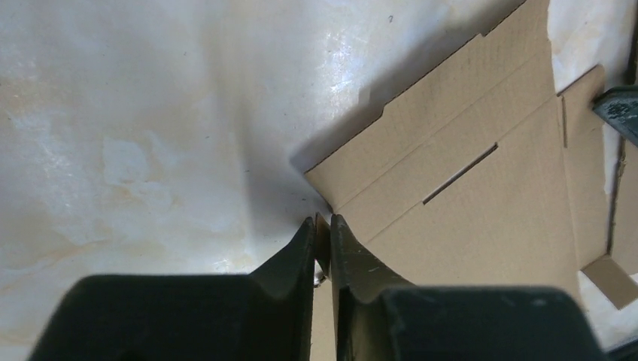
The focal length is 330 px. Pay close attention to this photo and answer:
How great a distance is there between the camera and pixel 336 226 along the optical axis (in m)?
0.131

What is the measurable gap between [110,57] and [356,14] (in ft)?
0.268

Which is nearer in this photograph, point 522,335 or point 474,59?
point 522,335

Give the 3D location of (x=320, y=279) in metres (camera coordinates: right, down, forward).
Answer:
(-0.002, 0.052, 0.170)

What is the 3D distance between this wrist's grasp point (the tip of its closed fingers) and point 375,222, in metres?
0.031

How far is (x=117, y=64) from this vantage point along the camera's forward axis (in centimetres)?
9.8

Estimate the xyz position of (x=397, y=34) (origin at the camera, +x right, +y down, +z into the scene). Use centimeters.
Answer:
(2.8, -5.6, 12.5)

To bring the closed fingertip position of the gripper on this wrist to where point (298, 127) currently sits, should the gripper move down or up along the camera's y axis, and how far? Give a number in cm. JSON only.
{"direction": "up", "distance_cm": 4.0}

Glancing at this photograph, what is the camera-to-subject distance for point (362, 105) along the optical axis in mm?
133

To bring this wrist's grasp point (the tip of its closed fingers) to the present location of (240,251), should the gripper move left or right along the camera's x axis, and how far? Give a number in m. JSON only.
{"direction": "left", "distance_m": 0.038}

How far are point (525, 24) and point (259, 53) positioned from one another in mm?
118

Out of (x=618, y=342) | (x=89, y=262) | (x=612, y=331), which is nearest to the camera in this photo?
(x=89, y=262)

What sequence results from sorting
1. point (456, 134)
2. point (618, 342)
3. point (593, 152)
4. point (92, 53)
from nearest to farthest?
point (92, 53) < point (456, 134) < point (593, 152) < point (618, 342)

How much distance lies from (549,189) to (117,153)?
0.783ft

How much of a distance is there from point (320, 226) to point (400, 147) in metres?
0.052

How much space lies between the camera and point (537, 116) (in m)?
0.173

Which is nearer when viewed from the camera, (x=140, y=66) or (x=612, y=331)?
(x=140, y=66)

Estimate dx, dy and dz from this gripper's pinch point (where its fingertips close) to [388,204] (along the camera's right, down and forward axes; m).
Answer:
(0.032, -0.007, 0.015)

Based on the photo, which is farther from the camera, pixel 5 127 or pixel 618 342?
pixel 618 342

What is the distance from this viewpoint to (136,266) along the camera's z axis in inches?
5.15

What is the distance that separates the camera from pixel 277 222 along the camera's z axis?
0.145m

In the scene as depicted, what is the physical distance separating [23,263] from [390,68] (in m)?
0.154

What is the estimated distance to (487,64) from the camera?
14.4 cm

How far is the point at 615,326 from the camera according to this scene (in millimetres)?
393

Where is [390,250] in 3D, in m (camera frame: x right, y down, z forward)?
(0.037, 0.039, 0.180)

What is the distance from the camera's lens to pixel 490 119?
0.161 meters

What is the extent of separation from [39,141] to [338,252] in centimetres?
9.9
